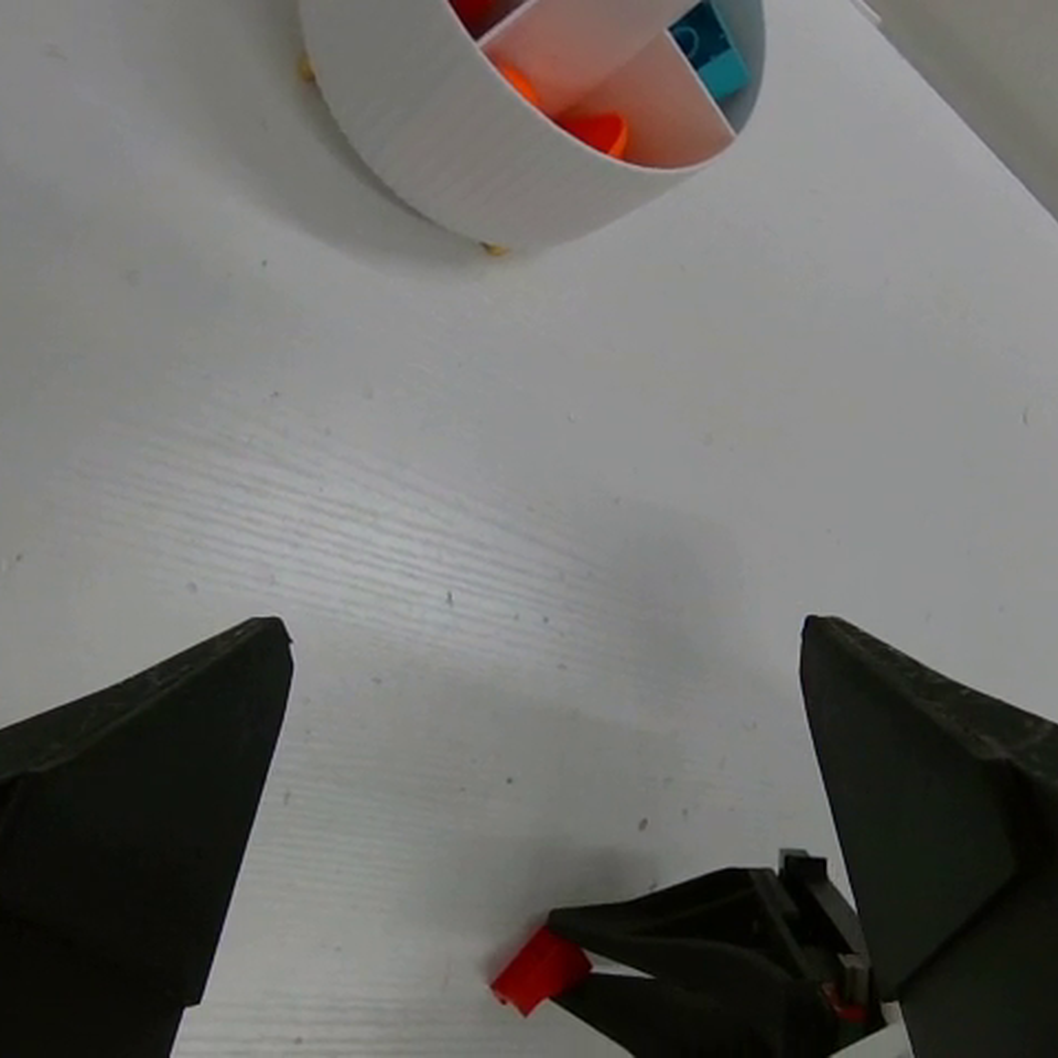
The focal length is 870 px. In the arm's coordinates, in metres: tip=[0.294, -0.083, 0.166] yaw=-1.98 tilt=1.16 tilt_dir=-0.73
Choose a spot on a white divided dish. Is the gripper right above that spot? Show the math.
White divided dish: at (422, 104)
Going straight down, the gripper lands at: (259, 658)
Gap right in the picture ≈ 0.017 m
Gap up in the picture ≈ 0.162 m
Picture right, in the arm's axes = (cos(yaw), sin(yaw)) = (cos(-1.98), sin(-1.98)) = (-0.398, -0.917)
Picture up, in the arm's axes = (-sin(yaw), cos(yaw)) = (0.917, -0.398)
Move = gap right * picture right + gap up * picture up = 0.017 * (-0.398, -0.917) + 0.162 * (0.917, -0.398) = (0.142, -0.080) m
New position = tip + move = (0.294, -0.083) + (0.142, -0.080) = (0.436, -0.163) m
Distance to move = sqrt(0.142^2 + (-0.080)^2) = 0.163 m
Lined up (within 0.02 m)? 0.163 >= 0.02, so no
